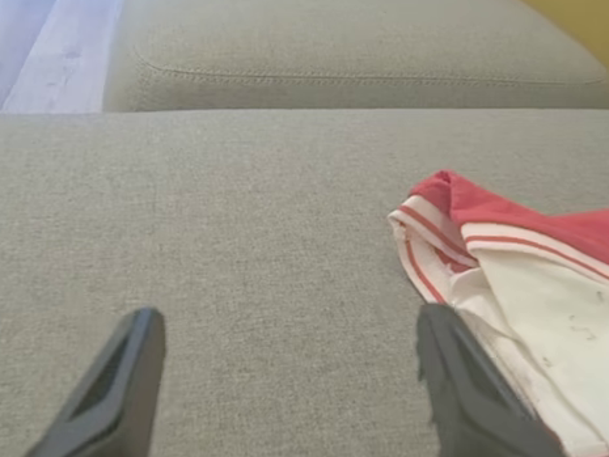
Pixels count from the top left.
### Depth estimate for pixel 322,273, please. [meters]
approx. 0.289 meters

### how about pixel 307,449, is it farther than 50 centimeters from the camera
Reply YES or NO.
NO

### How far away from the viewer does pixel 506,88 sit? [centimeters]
approx. 67.6 centimeters

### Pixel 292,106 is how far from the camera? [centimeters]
approx. 63.7 centimeters

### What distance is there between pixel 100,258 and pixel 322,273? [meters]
approx. 0.100 meters

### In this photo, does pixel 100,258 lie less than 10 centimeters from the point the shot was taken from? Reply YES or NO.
NO

